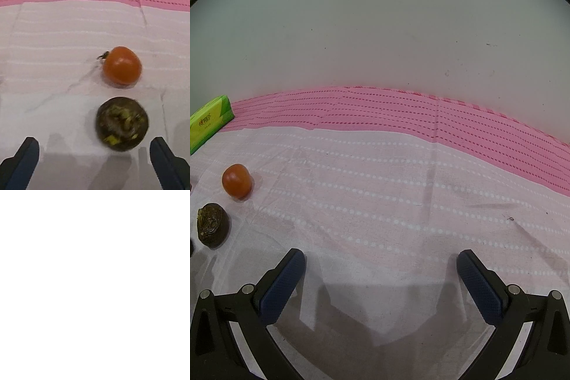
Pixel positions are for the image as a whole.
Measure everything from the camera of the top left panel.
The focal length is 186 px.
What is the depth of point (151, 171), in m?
0.138
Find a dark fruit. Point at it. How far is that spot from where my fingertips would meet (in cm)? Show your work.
Where the fingertips would meet: pixel (95, 139), depth ≈ 13.1 cm
Dark fruit: pixel (122, 123), depth ≈ 13.1 cm
Ahead = object depth - fingertip depth = 13.1 - 13.1 = 0.0 cm
Right of the fingertips ≈ 2.0 cm
Down from the fingertips ≈ -1.1 cm
Straight-line distance = sqrt(ahead^2 + right^2 + down^2) = sqrt(0.0^2 + 2.0^2 + (-1.1)^2) = 2.3 cm
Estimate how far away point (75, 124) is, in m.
0.152
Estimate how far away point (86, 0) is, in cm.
22.3
